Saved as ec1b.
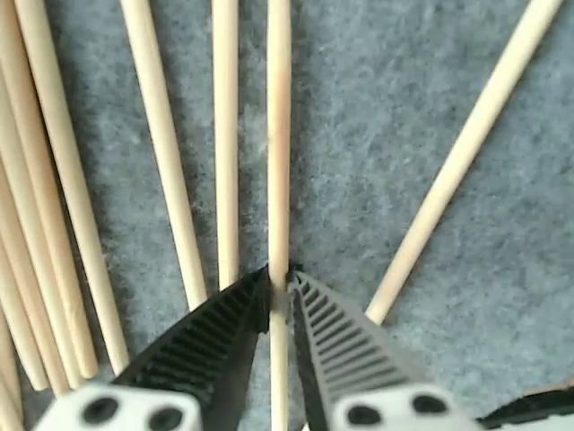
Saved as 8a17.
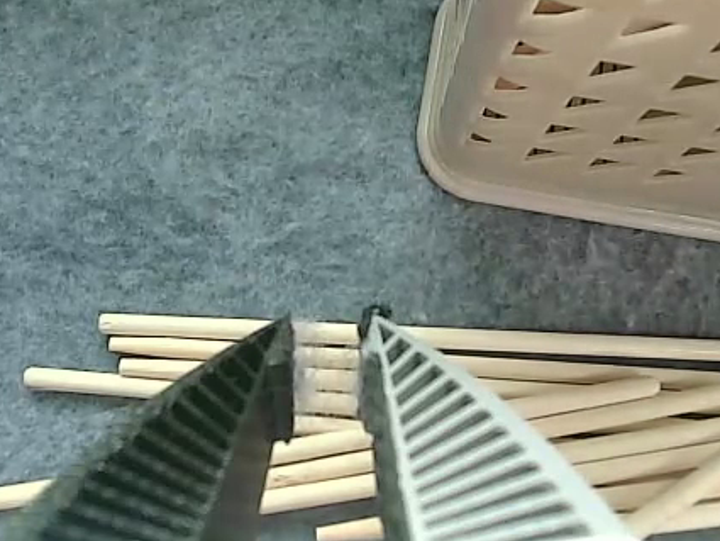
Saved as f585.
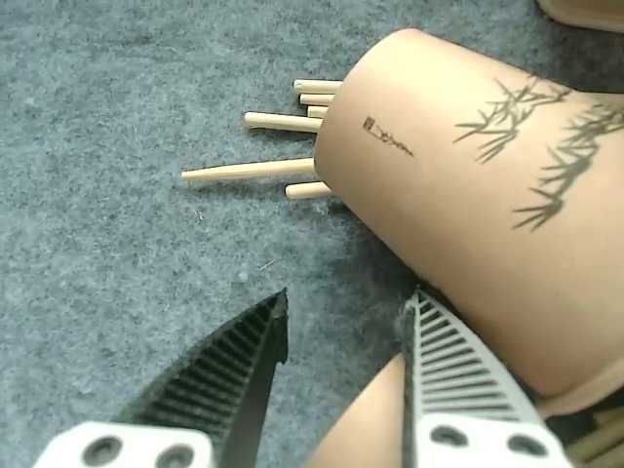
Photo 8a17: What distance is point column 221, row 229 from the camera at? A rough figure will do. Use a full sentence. The picture puts point column 221, row 229 at a depth of 0.22 m.
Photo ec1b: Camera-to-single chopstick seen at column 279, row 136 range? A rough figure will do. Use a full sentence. The distance from the camera to the single chopstick seen at column 279, row 136 comes out to 0.10 m.
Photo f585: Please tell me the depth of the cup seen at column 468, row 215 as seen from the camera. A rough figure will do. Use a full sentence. From where the picture was taken, the cup seen at column 468, row 215 is about 0.10 m away.
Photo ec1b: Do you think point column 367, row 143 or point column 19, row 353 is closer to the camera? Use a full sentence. Out of point column 367, row 143 and point column 19, row 353, closest to the camera is point column 367, row 143.
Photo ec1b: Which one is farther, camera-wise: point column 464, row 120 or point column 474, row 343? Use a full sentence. Comparing point column 474, row 343 and point column 464, row 120, the more distant object is point column 474, row 343.
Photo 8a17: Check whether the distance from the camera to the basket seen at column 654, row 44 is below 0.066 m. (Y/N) N
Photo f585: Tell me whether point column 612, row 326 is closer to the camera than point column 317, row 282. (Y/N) Y
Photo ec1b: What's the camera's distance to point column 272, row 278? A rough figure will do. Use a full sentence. The z-distance from the camera to point column 272, row 278 is 0.12 m.
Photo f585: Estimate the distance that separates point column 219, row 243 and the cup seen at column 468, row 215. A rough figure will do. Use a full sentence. A string stretched from point column 219, row 243 to the cup seen at column 468, row 215 would measure 0.10 m.
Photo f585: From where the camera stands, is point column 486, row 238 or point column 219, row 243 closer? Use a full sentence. When point column 486, row 238 and point column 219, row 243 are compared by distance to the camera, the closer is point column 486, row 238.
